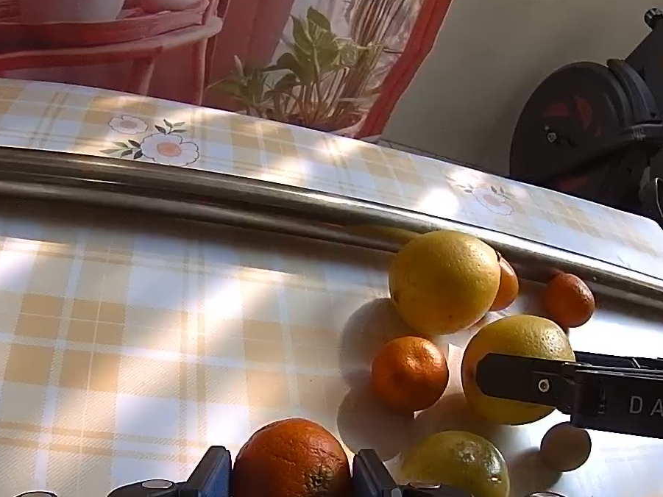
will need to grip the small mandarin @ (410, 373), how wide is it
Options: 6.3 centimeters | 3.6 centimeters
3.6 centimeters
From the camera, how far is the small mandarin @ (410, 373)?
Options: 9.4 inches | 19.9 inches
9.4 inches
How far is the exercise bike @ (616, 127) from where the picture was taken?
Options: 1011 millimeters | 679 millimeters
1011 millimeters
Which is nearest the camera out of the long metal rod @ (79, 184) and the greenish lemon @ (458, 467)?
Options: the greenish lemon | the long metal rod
the greenish lemon
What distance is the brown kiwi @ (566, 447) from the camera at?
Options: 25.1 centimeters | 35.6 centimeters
25.1 centimeters
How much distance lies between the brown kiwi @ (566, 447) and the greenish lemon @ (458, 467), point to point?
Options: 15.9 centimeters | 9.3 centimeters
9.3 centimeters
